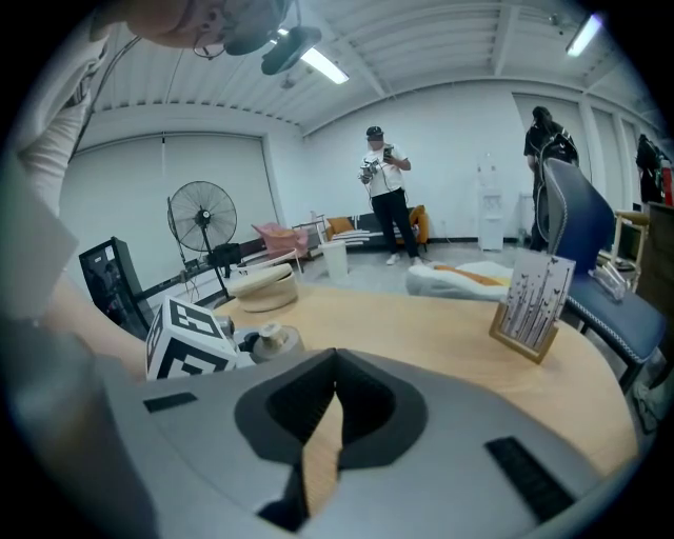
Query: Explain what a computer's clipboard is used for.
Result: It temporarily stores copied or cut data so that it can be pasted elsewhere.
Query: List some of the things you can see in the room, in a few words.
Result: Table, fan, blue chair, patterned card, people
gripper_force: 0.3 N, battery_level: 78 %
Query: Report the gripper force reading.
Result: The gripper force is 0.3 N.
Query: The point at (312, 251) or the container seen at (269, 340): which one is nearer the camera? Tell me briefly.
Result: The closer one is the container seen at (269, 340).
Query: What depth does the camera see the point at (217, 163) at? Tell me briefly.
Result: 194cm.
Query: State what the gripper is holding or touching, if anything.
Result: The gripper doesn't appear to be holding anything.
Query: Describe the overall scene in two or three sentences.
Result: A light wooden table with a few objects on it stands in a white-walled room with bright ceiling lights. Someone is leaning in close at the upper left, and other people are standing further back. A large fan, a blue chair and some other furniture are also around the room.
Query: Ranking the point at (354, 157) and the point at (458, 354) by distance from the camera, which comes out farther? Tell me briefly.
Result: That's the point at (354, 157).
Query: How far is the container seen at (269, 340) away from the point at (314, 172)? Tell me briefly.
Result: Roughly 391cm in a straight line.
